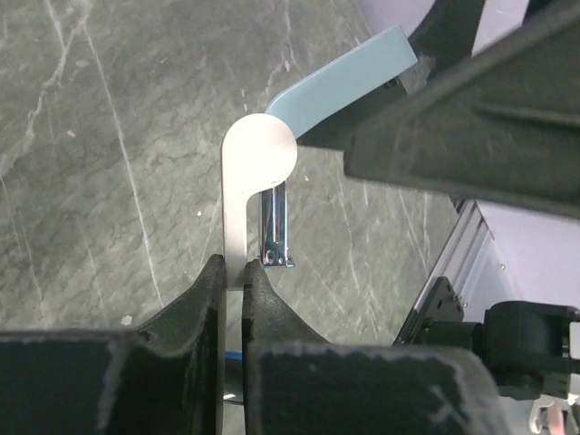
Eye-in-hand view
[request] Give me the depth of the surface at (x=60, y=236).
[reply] 0.235 m
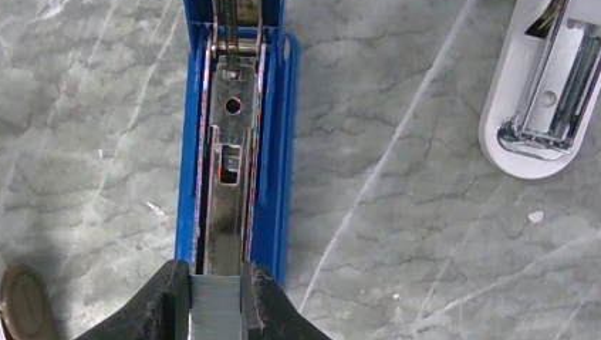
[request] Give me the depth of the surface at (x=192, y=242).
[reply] 0.175 m
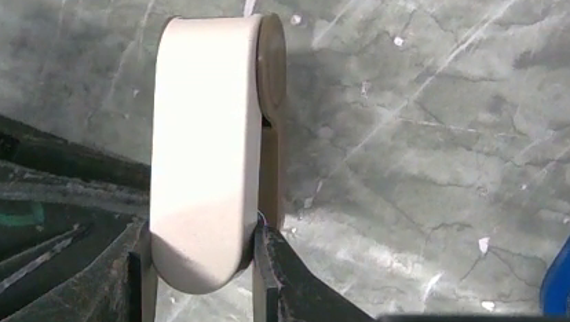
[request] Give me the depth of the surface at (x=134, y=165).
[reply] 0.179 m
